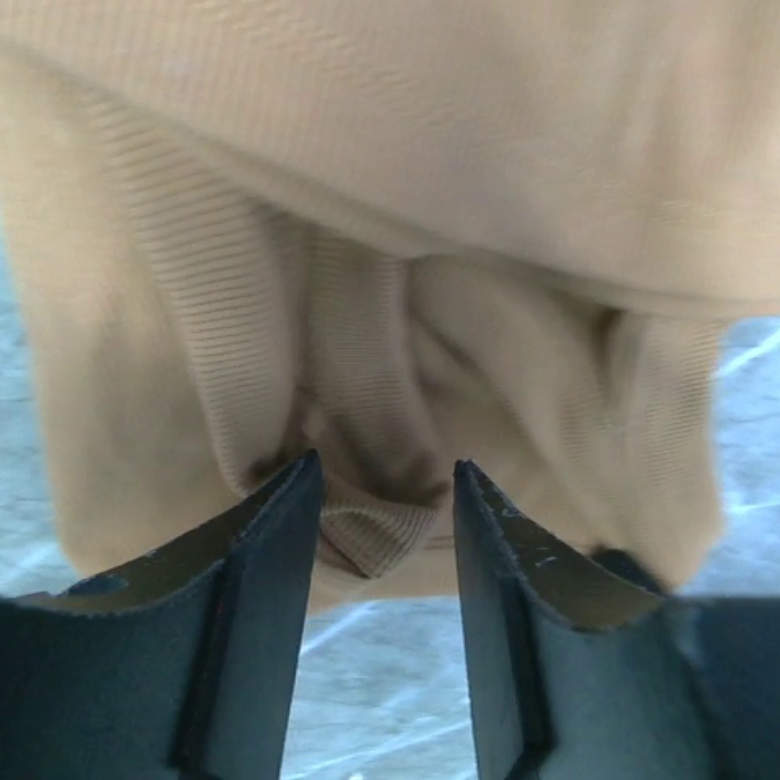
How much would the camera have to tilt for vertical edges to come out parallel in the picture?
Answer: 56°
